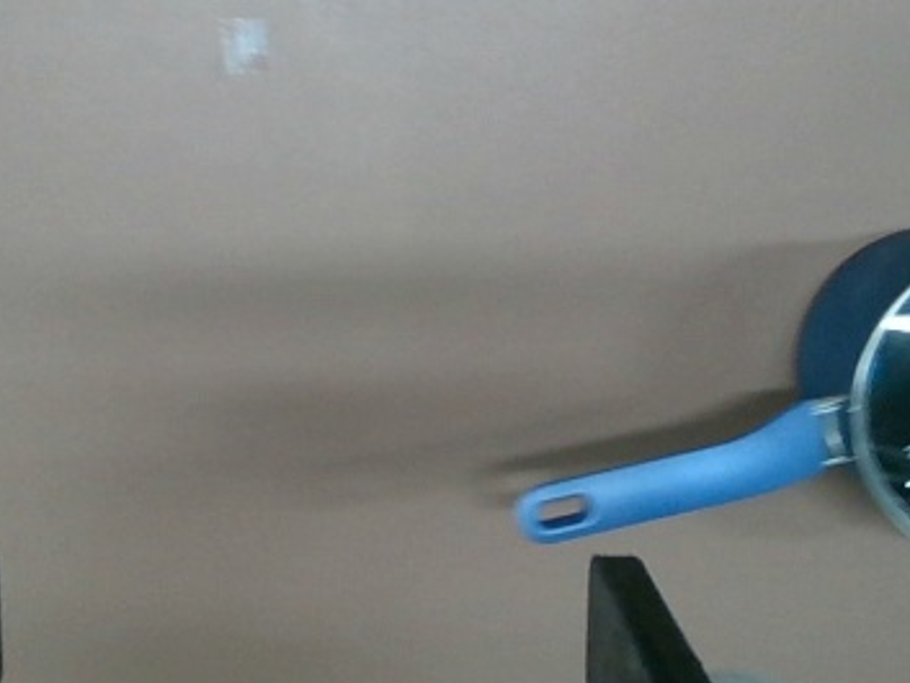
[request] Along the gripper's pointing direction, how far is the fingertip plane from the pot at (841, 318)?
[reply] 36.1 cm or so.
[request] Ignoring left-right and up-down, how far ahead of the fingers along the gripper's pointing direction is the handle at (676, 483)?
[reply] The handle at (676, 483): 31.1 cm.
[request] Side offset from my fingertips to the pot at (841, 318)?
[reply] Roughly 26.4 cm to the right for the pot at (841, 318).
[request] how far left or right do the fingers have to go to be in line with the handle at (676, 483)
[reply] 16.3 cm to the right, approximately.
